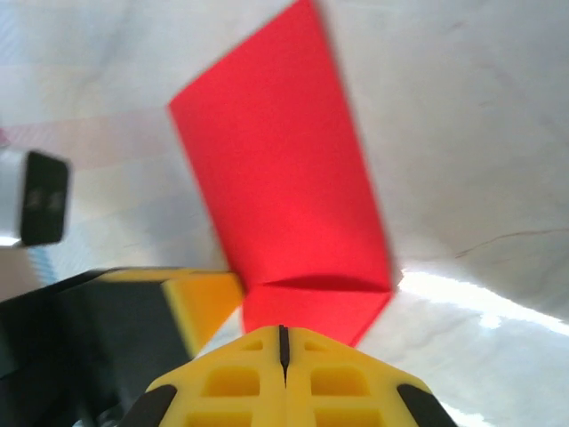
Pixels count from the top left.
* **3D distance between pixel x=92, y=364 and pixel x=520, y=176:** 17.1 centimeters.
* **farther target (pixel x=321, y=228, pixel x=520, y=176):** Pixel x=321, y=228.
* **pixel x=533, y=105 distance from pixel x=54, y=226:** 19.6 centimeters.
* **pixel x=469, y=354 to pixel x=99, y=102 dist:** 25.2 centimeters.
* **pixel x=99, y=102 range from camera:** 23.6 centimeters.
